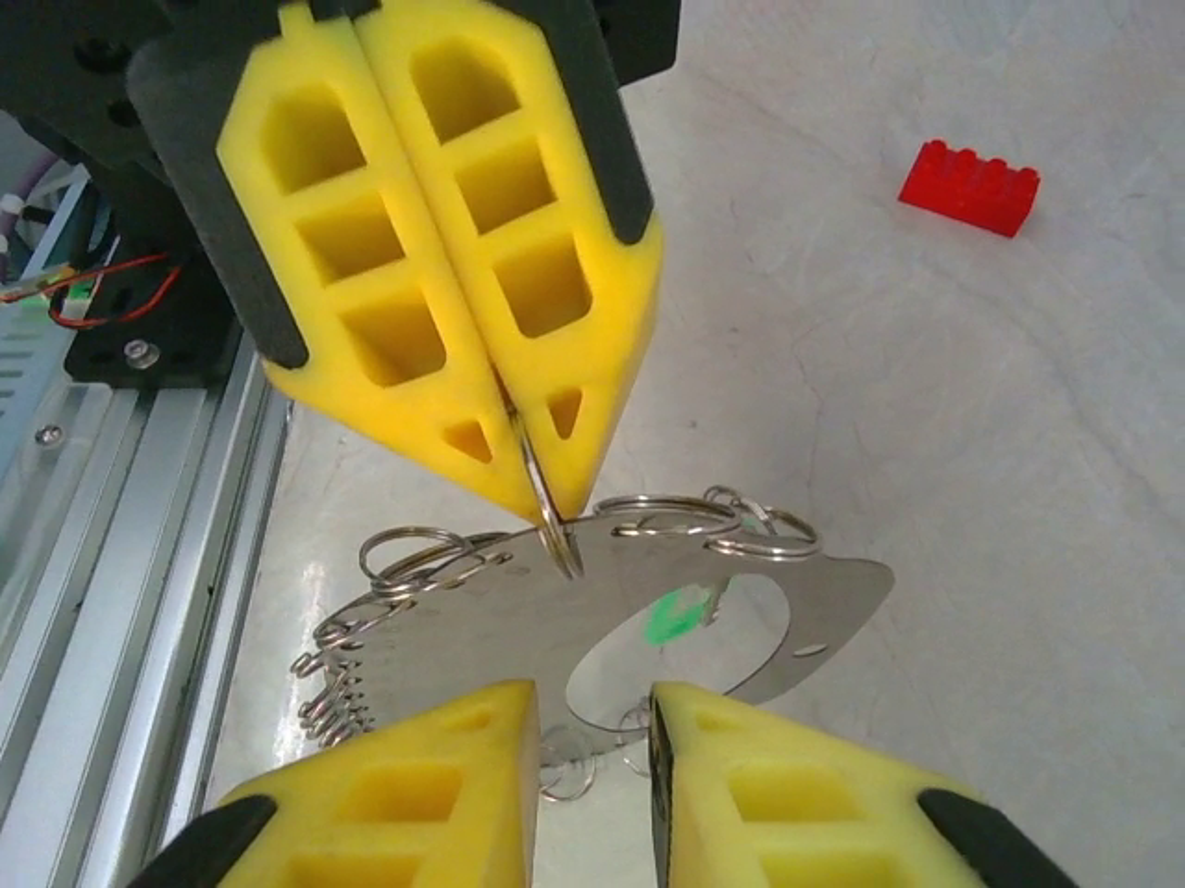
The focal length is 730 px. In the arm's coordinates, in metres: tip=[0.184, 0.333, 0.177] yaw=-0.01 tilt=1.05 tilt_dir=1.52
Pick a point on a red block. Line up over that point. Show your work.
Red block: at (989, 195)
Going straight down, the gripper lands at: (559, 845)
Gap right in the picture ≈ 0.220 m
Gap up in the picture ≈ 0.295 m
Picture right, in the arm's axes = (cos(yaw), sin(yaw)) = (cos(-0.01), sin(-0.01)) = (1.000, -0.010)
Picture up, in the arm's axes = (-sin(yaw), cos(yaw)) = (0.010, 1.000)
Move = gap right × picture right + gap up × picture up = 0.220 × (1.000, -0.010) + 0.295 × (0.010, 1.000) = (0.223, 0.293) m
Goal = tip + move = (0.184, 0.333) + (0.223, 0.293) = (0.407, 0.626) m
Distance to move = √(0.223² + 0.293²) = 0.368 m
Already lined up (within 0.02 m)? 0.368 ≥ 0.02, so no
